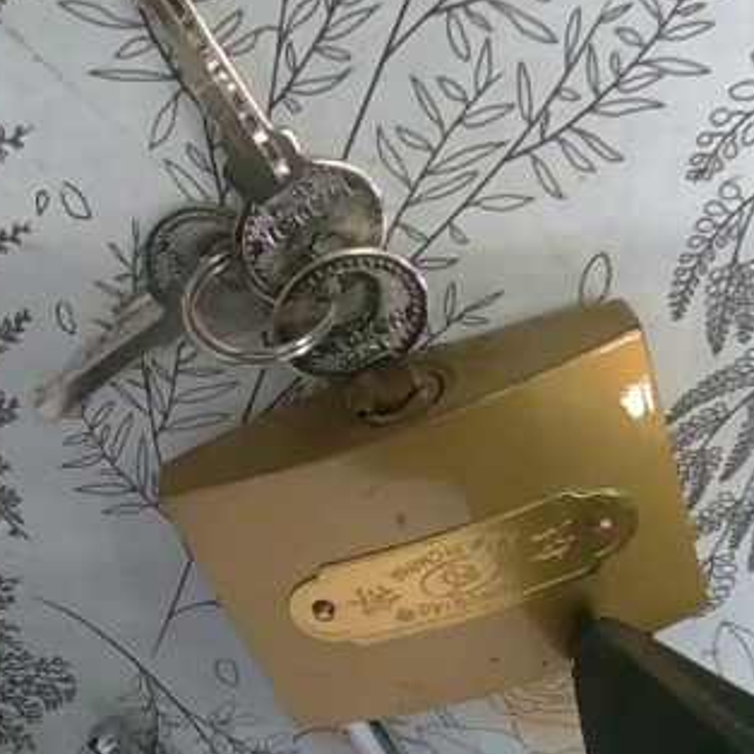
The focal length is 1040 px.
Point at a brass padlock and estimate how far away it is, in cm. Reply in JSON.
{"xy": [438, 510], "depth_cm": 13.6}
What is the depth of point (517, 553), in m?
0.14
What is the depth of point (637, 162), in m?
0.12
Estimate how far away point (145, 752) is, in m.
0.20
